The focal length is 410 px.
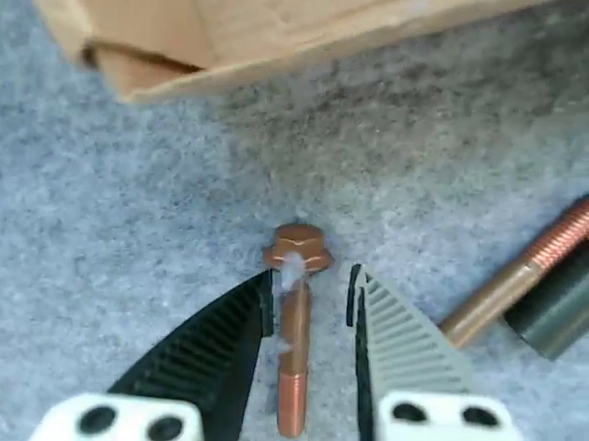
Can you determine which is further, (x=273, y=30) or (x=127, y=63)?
(x=273, y=30)

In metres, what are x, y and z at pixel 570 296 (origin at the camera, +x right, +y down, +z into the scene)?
(0.076, 0.021, 0.114)

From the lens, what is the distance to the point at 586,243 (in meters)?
0.117

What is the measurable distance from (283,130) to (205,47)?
0.029m

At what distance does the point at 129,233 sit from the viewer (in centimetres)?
12.6

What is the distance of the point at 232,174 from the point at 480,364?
3.98 inches

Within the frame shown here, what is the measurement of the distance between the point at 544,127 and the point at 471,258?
0.042 meters

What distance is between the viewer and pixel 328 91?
115 mm

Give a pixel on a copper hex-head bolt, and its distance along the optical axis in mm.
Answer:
[294,349], 127 mm

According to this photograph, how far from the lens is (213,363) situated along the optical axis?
9.1 centimetres

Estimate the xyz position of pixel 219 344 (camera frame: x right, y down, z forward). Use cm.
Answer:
(-1.7, 2.9, 9.6)

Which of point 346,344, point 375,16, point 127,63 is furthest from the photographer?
point 346,344

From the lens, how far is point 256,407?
0.475 ft

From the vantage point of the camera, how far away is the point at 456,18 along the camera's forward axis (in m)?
0.066

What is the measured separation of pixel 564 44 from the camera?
0.359 ft

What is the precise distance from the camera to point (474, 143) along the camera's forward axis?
0.117 metres

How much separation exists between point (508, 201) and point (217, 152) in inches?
3.38
